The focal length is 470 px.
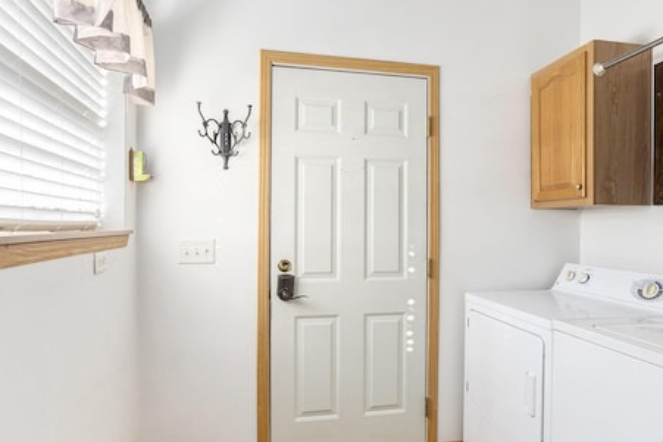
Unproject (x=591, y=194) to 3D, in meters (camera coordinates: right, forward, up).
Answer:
(1.18, 2.09, 0.12)

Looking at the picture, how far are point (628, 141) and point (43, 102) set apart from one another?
2306 millimetres

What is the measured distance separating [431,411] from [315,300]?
0.89 meters

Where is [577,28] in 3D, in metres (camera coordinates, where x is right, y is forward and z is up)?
(1.40, 2.70, 1.08)

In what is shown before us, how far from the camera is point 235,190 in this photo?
236 centimetres

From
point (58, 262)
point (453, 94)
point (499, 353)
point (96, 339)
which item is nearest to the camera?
point (58, 262)

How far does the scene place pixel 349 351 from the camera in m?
2.43

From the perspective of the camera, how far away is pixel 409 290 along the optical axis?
2.49 metres

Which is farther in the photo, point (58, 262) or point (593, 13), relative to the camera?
point (593, 13)

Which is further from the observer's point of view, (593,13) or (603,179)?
(593,13)

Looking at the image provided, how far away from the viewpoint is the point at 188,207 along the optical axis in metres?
2.32

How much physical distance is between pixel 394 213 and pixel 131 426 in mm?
1631

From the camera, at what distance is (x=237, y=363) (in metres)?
2.33

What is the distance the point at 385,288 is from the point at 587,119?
4.09 feet

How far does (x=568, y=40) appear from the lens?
269cm

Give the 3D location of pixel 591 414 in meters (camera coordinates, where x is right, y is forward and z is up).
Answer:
(0.87, 1.49, -0.65)

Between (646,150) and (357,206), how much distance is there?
4.53 ft

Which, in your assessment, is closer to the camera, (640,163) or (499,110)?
(640,163)

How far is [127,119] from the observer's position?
211 centimetres

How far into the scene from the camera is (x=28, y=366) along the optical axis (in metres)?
1.18

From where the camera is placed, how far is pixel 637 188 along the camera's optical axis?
2141 millimetres

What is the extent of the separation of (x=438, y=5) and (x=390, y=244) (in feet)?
4.26

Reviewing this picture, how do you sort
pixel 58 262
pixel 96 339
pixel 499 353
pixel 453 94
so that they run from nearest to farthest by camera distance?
1. pixel 58 262
2. pixel 96 339
3. pixel 499 353
4. pixel 453 94
